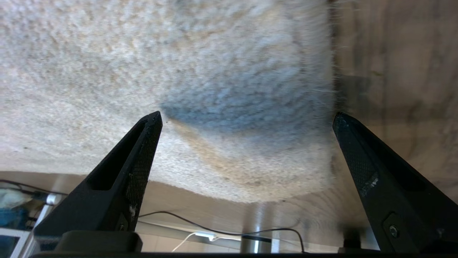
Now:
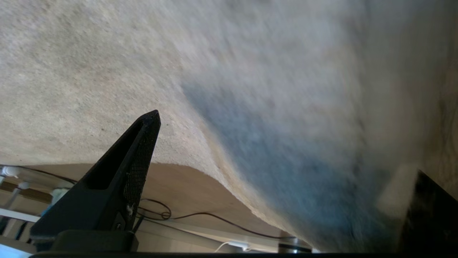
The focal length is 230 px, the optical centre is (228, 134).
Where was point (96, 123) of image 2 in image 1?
[15, 144]
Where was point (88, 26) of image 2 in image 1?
out of view
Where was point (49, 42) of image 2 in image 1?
out of view
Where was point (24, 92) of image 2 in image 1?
out of view
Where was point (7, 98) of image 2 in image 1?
out of view
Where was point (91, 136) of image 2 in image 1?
[15, 154]
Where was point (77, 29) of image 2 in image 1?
out of view
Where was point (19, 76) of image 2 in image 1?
out of view
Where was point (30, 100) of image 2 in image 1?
out of view
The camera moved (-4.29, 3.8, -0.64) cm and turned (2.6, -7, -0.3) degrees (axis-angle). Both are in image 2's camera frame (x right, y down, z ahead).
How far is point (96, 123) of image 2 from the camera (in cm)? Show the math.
Match in image 1: (15, 144)
Lens distortion: small
With the camera's turn undone = (15, 144) rotated by (-2.6, 7, 0.3) degrees = (62, 152)
Parallax in x = 62 − 96 = -34 px
Pixels from centre = 62 − 228 = -166 px
Depth = (focal length × move right − pixels from centre × move ahead) / parallax = (230 × (-4.29) − (-166) × (-0.64)) / (-34) = (-986.7 − 106.24) / (-34) = -1092.94 / (-34) = 32.1 cm
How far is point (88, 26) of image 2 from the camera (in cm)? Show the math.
Match in image 1: out of view, so can't triangulate
Depth by eye ≈ 15.9 cm
